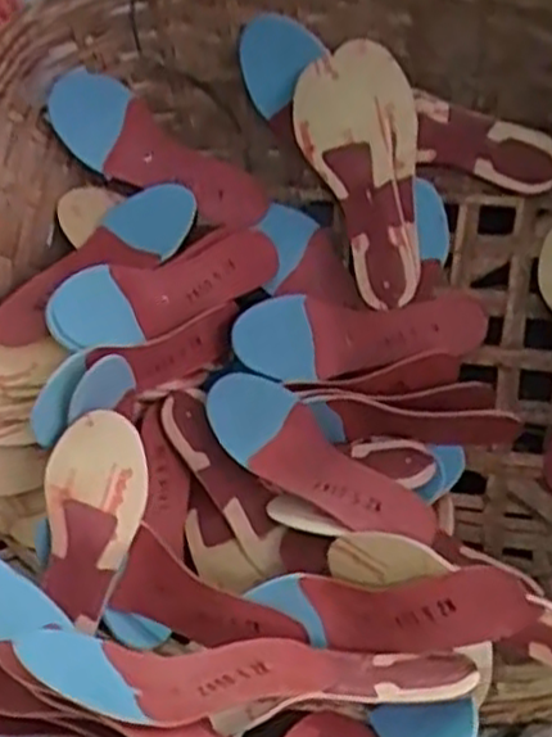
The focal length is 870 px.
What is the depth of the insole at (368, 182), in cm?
65.0
